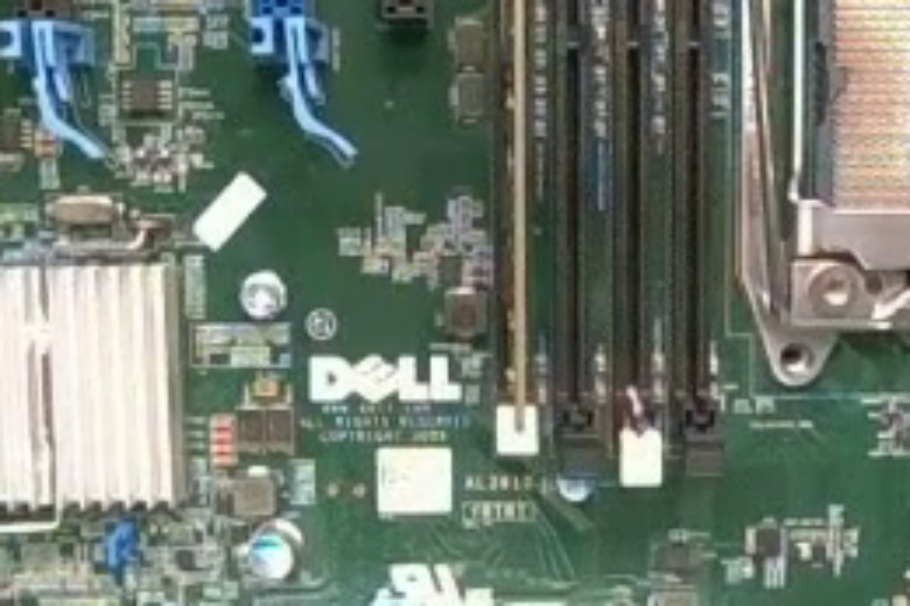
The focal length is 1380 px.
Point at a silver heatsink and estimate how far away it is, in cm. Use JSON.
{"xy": [47, 387], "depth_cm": 23.5}
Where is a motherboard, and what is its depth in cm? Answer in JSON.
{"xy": [694, 43], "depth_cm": 23.3}
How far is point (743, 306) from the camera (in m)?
0.240
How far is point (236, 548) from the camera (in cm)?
24.4
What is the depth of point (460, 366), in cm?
24.1
